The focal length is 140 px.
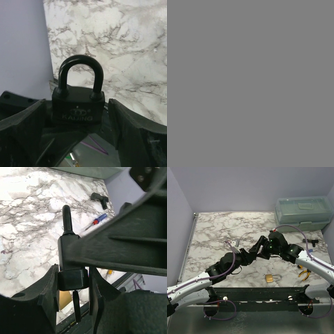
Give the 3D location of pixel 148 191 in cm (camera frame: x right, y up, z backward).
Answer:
(4.9, 4.4, -10.3)

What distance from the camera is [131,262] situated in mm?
103

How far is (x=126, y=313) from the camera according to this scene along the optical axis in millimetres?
40

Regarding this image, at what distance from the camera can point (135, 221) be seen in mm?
107

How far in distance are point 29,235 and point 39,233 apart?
0.031 metres

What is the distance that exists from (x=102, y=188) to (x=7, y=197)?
502mm

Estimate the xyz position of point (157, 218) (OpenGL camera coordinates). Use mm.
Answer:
(58, 25, -108)

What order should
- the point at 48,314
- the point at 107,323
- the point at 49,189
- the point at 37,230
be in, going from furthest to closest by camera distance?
the point at 49,189 > the point at 37,230 > the point at 48,314 > the point at 107,323

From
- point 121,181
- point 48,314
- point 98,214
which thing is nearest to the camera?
point 48,314

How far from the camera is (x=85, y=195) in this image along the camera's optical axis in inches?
22.81

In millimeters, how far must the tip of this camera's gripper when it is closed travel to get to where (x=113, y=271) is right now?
456

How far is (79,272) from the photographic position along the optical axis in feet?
0.358

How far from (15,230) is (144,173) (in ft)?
0.958

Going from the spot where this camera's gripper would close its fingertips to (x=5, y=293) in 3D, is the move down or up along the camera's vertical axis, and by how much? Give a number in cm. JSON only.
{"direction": "down", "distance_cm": 6.9}

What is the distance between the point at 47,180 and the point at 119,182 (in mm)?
430

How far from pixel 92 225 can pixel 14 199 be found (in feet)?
0.962

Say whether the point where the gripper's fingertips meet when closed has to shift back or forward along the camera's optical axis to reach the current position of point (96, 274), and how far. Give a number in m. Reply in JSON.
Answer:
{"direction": "back", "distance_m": 0.038}

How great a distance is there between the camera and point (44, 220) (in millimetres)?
397

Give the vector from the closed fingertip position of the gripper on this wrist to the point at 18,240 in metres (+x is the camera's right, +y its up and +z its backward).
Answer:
(-0.149, 0.045, -0.178)

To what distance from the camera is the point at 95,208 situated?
1.992ft

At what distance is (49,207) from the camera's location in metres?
0.424

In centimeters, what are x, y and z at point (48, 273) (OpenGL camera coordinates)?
(-2.9, -2.0, -11.5)

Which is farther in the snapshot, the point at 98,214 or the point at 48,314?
the point at 98,214

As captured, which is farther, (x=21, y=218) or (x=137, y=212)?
(x=21, y=218)

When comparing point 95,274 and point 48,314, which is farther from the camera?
point 95,274

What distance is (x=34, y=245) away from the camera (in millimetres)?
354
